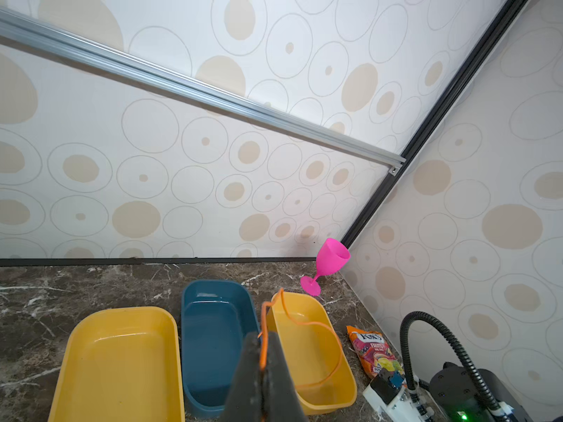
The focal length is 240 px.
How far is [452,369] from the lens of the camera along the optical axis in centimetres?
32.9

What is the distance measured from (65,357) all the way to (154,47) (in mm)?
478

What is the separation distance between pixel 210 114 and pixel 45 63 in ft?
0.876

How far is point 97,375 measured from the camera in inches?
14.54

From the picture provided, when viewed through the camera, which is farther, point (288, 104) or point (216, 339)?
point (288, 104)

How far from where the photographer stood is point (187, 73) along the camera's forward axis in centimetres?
42.6

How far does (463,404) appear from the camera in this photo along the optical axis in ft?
0.927

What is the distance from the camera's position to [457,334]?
0.701 meters

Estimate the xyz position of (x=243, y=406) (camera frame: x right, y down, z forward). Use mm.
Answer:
(-10, 47, 60)

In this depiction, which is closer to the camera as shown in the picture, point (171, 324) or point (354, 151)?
point (171, 324)

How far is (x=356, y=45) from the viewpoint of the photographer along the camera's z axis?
0.544 metres

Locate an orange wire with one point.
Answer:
(264, 325)

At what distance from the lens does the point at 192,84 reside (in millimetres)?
411

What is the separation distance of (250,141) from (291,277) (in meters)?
0.440

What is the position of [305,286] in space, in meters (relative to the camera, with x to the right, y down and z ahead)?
(0.075, 0.231, 0.784)

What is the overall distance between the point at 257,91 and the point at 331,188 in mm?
402

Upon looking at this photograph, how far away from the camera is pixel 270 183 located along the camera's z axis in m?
0.675

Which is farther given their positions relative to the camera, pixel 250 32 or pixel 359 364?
pixel 359 364
